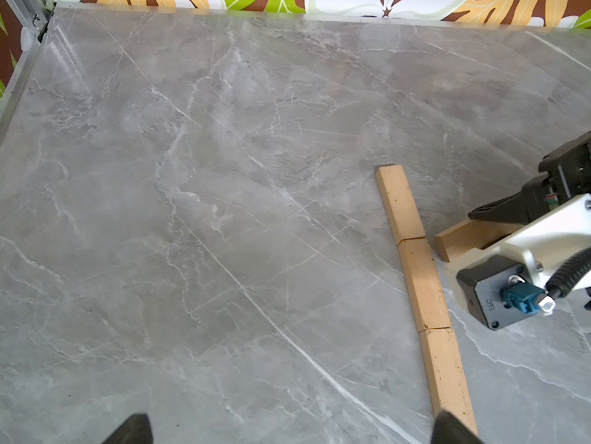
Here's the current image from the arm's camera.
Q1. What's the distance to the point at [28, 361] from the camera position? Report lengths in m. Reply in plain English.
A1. Relative to the camera, the point at [28, 361] sits at a depth of 0.251 metres.

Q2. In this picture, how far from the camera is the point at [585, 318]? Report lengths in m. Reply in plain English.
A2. Looking through the camera, the point at [585, 318] is about 0.299 metres away.

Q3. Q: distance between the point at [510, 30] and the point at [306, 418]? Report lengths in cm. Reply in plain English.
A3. The direct distance between the point at [510, 30] and the point at [306, 418] works out to 52.7 centimetres.

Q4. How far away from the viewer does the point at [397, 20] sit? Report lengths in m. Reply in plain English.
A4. The camera sees the point at [397, 20] at a depth of 0.474 metres.

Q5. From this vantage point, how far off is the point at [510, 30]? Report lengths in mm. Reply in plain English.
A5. The depth of the point at [510, 30] is 475 millimetres.

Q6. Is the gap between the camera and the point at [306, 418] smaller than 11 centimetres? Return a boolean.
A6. False

